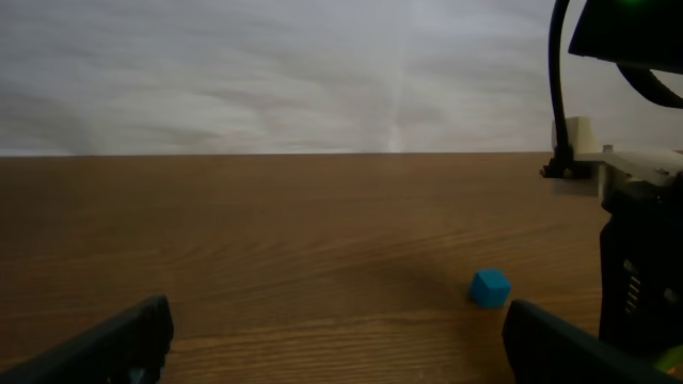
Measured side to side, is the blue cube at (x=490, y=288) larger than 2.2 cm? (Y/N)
Y.
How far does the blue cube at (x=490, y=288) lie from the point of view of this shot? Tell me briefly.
Maybe 33.5 cm.
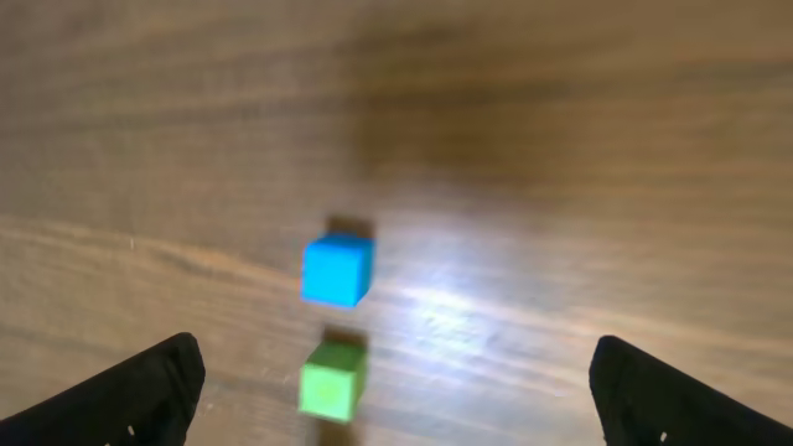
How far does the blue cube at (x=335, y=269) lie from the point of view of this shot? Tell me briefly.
Maybe 18.5 cm.
